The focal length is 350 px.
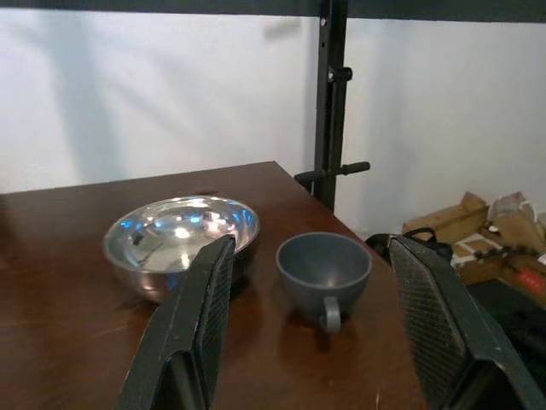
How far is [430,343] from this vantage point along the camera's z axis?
8.0cm

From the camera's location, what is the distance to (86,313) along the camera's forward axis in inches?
13.76

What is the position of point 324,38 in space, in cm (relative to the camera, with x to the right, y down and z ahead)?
(12.5, -38.9, 82.8)

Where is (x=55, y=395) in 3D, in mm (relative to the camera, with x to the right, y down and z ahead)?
(-168, 151, 266)

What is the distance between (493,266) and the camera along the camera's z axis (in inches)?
46.84

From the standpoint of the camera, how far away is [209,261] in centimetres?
8.8

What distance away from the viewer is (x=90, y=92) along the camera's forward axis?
2.811 feet

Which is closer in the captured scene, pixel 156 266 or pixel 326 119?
pixel 156 266

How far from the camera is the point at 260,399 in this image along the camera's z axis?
0.261 m

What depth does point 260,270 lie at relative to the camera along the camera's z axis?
0.413 m

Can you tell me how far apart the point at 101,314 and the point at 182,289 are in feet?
1.058

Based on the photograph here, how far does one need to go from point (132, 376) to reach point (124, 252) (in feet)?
1.081

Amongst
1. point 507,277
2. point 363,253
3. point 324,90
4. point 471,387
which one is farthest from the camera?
point 507,277

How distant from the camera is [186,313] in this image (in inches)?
2.89

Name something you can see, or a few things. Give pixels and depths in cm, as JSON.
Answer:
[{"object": "grey cup", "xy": [324, 273], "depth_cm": 36.7}]

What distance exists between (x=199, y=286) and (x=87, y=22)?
932 mm

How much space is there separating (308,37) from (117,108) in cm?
56.2

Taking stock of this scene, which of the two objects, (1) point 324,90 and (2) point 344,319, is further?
(1) point 324,90
